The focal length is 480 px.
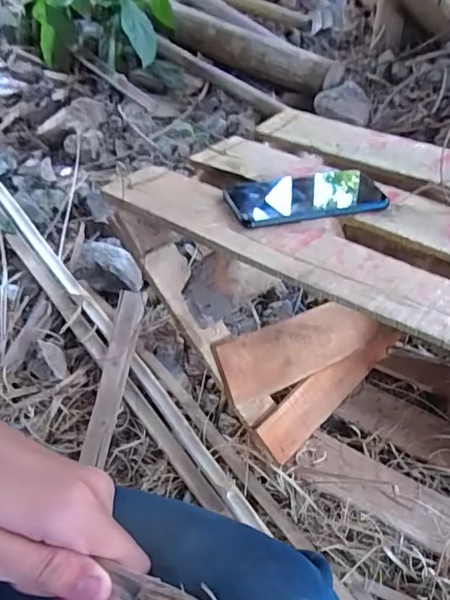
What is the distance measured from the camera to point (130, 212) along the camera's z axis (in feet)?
1.806

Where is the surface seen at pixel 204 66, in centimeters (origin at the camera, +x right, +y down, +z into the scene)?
(-2.1, -49.4, 134.2)

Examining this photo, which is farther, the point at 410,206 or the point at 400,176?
the point at 400,176

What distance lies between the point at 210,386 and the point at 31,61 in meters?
1.131

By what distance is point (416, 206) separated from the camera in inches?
20.50

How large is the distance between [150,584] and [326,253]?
33.9 centimetres

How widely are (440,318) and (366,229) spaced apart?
15.5cm

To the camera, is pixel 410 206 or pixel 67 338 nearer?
pixel 410 206

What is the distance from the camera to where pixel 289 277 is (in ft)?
1.435

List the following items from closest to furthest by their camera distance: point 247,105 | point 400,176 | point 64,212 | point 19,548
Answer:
point 19,548 < point 400,176 < point 64,212 < point 247,105

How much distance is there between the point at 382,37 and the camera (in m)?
1.402

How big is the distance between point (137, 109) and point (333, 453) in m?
0.949

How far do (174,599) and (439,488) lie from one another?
513 millimetres

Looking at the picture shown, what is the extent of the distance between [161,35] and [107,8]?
14.7cm

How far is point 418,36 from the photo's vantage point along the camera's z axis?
136.6 cm

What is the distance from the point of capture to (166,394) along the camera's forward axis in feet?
2.482

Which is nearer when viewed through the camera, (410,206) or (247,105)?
(410,206)

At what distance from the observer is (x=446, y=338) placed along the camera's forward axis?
1.154ft

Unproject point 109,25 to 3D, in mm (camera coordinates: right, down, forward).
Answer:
(-241, -597, 1450)

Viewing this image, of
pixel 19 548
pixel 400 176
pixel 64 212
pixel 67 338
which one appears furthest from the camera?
pixel 64 212

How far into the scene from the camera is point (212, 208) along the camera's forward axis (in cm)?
52.6

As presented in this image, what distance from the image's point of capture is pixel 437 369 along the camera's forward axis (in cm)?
72.0

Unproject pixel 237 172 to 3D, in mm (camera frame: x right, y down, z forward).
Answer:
(22, -127, 604)
